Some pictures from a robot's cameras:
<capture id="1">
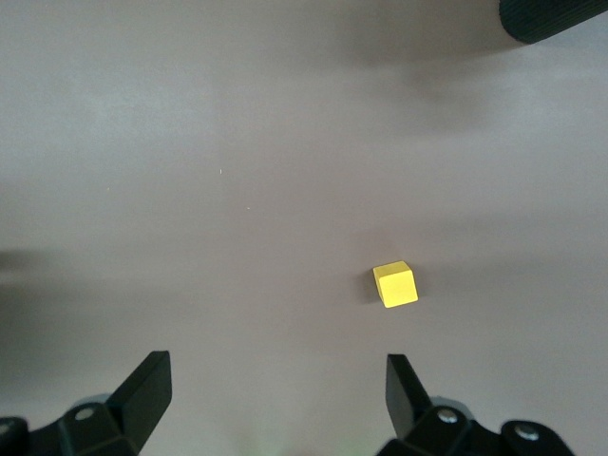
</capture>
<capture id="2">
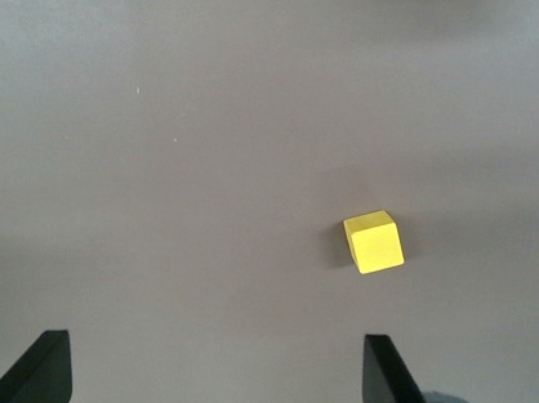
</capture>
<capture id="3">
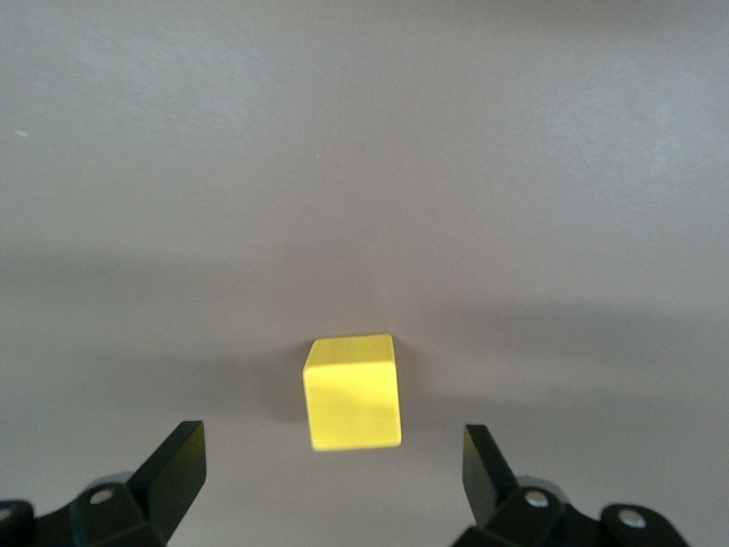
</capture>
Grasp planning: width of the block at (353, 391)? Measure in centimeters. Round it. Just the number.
5
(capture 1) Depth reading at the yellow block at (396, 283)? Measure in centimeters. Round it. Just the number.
53
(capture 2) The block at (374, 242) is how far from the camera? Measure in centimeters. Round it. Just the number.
54
